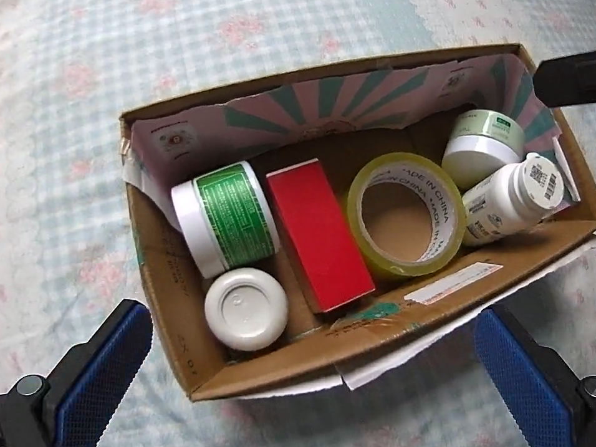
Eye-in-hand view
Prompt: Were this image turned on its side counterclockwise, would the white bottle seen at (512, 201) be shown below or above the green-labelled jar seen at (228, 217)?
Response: Above.

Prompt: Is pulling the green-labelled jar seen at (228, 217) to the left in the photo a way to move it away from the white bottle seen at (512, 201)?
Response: Yes.

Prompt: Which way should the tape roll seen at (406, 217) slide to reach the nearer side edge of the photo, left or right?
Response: Right.

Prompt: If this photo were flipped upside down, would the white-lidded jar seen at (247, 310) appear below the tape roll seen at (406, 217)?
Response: No.

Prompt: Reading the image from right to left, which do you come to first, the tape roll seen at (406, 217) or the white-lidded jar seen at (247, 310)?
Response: The tape roll.

